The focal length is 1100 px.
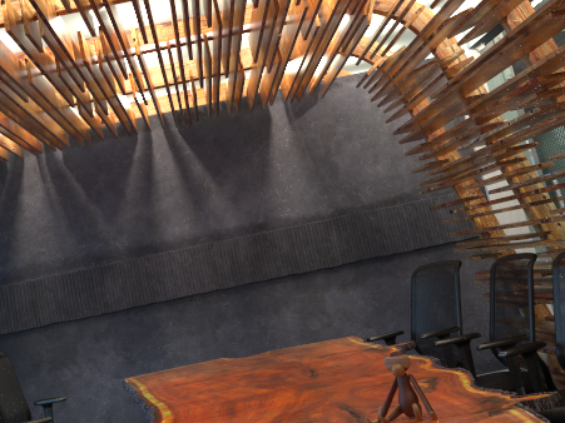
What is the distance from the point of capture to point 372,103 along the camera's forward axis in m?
11.4

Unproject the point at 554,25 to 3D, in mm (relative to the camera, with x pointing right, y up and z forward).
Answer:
(1342, 917, 5569)

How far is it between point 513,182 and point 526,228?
11.0 feet

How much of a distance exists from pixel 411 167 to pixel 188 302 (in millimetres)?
2570

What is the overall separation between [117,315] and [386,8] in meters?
4.58

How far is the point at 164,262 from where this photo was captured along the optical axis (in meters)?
11.1

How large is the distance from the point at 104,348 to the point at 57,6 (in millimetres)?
5432

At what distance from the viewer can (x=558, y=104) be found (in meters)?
6.19

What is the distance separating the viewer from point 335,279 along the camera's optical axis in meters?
11.2

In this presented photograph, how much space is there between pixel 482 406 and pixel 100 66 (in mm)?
3821

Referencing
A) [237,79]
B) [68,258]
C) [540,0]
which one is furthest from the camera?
[68,258]

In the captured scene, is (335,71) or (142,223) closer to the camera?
(335,71)

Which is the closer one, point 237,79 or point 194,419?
point 194,419

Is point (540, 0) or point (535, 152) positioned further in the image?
point (535, 152)

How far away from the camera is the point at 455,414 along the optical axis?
14.5 feet

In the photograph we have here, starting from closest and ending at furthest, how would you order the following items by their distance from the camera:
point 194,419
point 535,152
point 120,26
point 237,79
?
point 194,419, point 120,26, point 237,79, point 535,152

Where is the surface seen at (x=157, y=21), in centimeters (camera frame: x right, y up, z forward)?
(-104, 156, 916)

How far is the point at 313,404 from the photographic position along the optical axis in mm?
5423

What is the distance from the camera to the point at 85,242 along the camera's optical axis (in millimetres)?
11108

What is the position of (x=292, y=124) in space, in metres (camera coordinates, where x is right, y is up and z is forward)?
(0.11, 0.86, 11.29)

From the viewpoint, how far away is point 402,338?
11.3m

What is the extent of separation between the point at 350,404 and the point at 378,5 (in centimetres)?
369

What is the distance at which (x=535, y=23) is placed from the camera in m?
5.67
